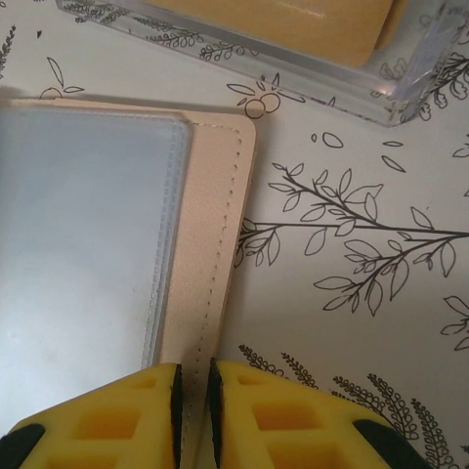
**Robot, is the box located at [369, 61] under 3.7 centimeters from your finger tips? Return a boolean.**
false

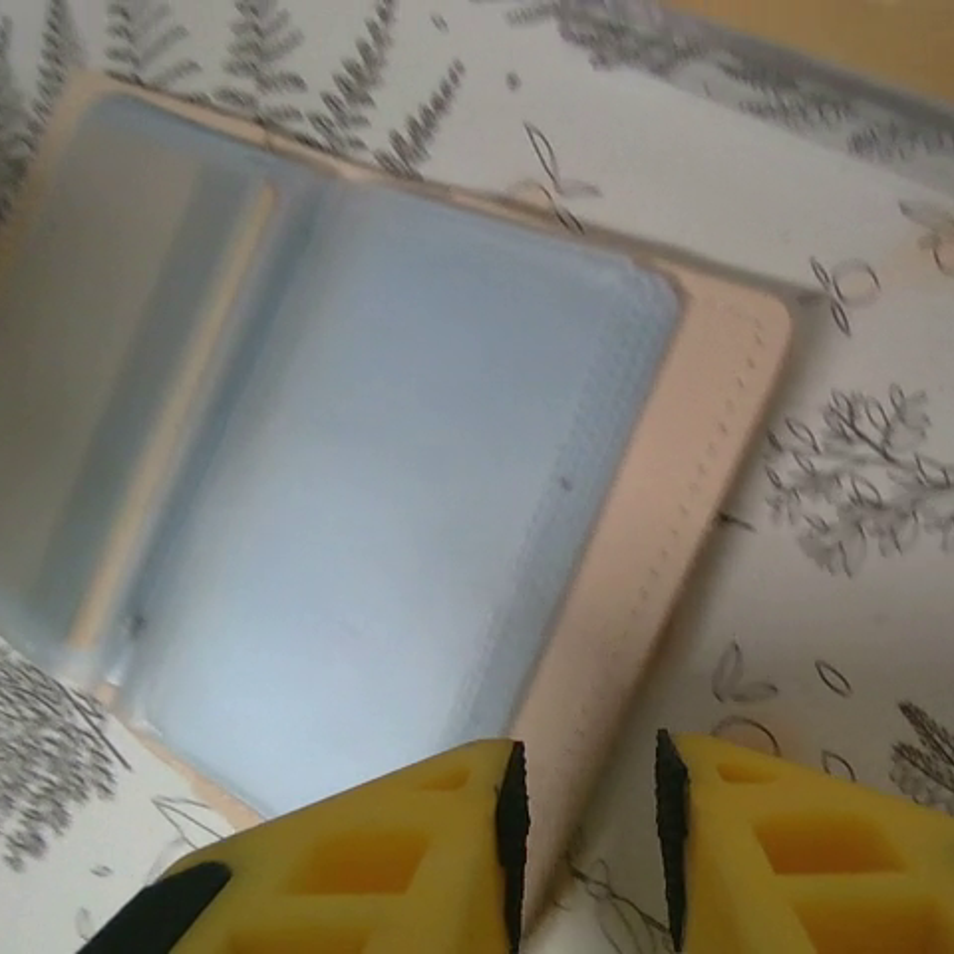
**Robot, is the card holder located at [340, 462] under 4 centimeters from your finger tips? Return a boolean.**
false

